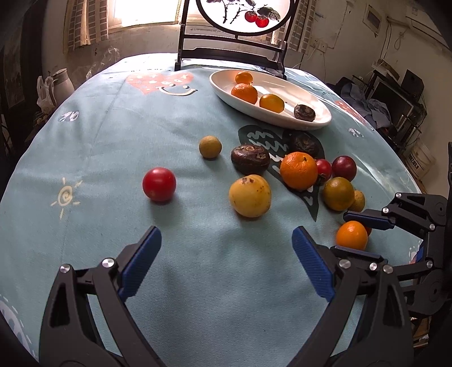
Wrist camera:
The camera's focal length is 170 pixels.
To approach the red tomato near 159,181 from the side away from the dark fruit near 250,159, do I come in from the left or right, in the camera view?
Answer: left
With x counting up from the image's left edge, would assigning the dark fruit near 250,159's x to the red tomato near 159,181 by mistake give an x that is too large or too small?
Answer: too large
